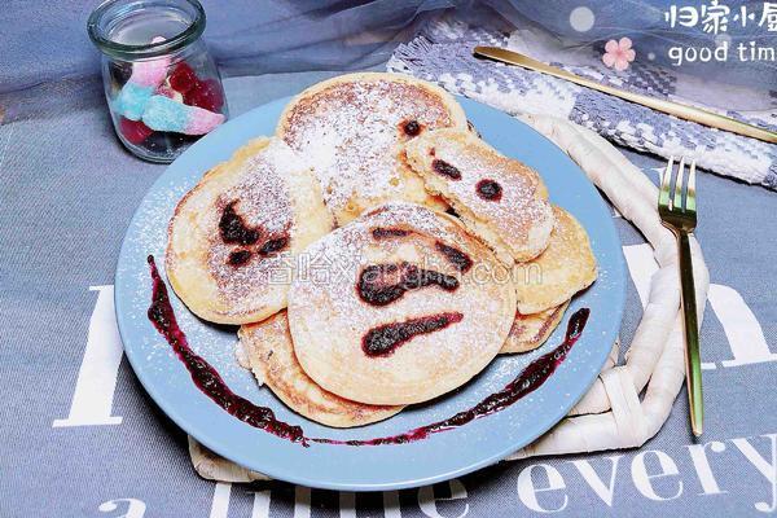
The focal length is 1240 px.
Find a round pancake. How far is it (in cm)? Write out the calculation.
Pixel: (398, 306)
Endpoints: (292, 332), (509, 282)
Span in the image = sqrt((509 - 292)^2 + (332 - 282)^2) = 223 px
Physical span: about 10.9 cm
Depth = focal length * physical span / span in the image = 1240 * 10.9 / 223 = 60.6 cm
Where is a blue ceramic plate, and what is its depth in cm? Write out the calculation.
Pixel: (364, 460)
Endpoints: (127, 347), (617, 332)
Span in the image = sqrt((617 - 127)^2 + (347 - 332)^2) = 490 px
Physical span: about 24.0 cm
Depth = focal length * physical span / span in the image = 1240 * 24.0 / 490 = 60.7 cm
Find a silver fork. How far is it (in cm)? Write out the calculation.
Pixel: (684, 229)
Endpoints: (674, 157), (699, 434)
Span in the image = sqrt((699 - 674)^2 + (434 - 157)^2) = 278 px
Physical span: about 15.7 cm
Depth = focal length * physical span / span in the image = 1240 * 15.7 / 278 = 70.0 cm
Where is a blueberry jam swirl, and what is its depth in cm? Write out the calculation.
Pixel: (495, 399)
Endpoints: (314, 440), (588, 314)
Span in the image = sqrt((588 - 314)^2 + (440 - 314)^2) = 302 px
Physical span: about 14.8 cm
Depth = focal length * physical span / span in the image = 1240 * 14.8 / 302 = 60.8 cm
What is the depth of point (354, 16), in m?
0.86
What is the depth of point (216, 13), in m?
0.85
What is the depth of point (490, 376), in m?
0.62
